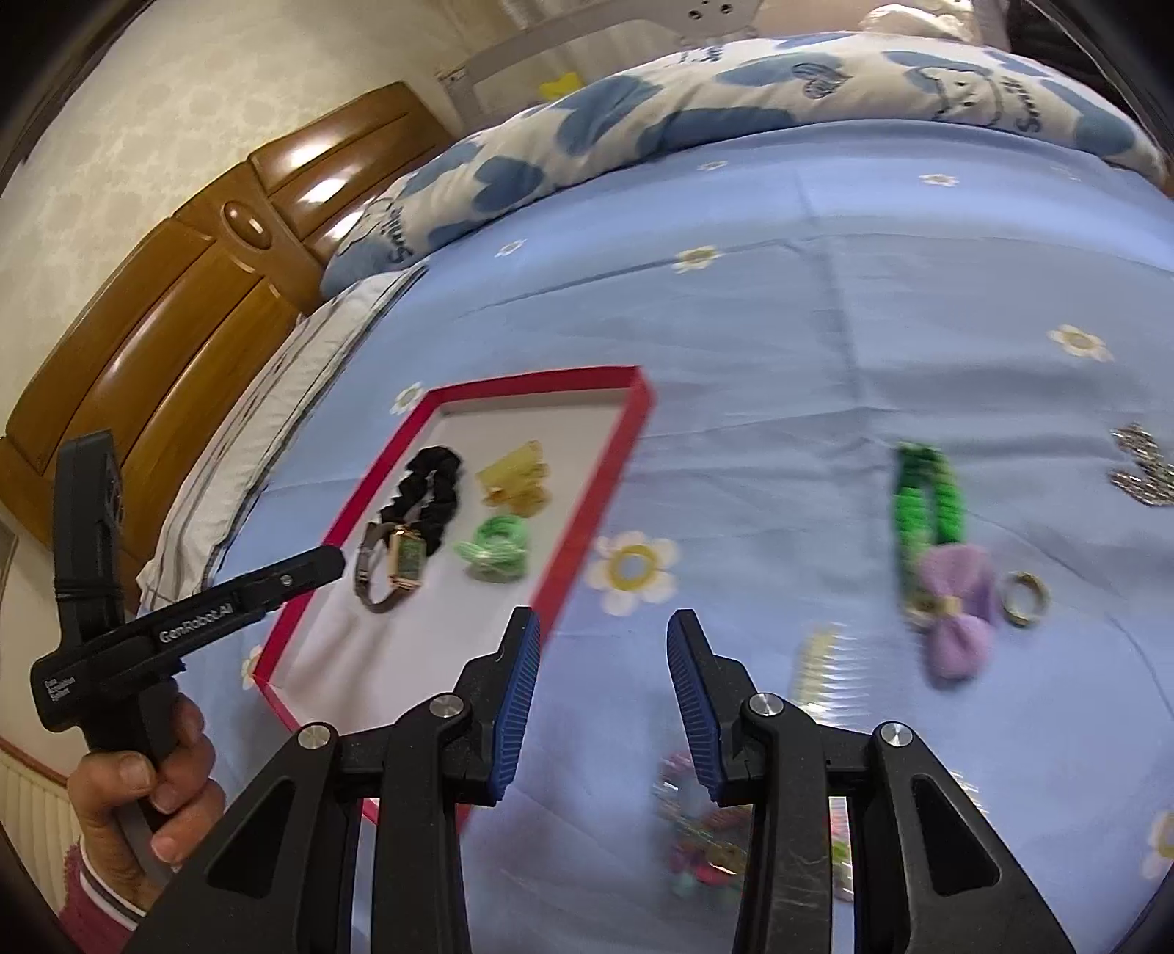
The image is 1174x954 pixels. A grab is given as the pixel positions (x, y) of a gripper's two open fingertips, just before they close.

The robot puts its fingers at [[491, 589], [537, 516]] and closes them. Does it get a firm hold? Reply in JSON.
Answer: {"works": true}

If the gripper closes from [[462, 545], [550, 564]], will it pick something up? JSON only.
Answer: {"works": true}

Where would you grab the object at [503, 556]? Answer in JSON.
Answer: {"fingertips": [[453, 554], [559, 562]]}

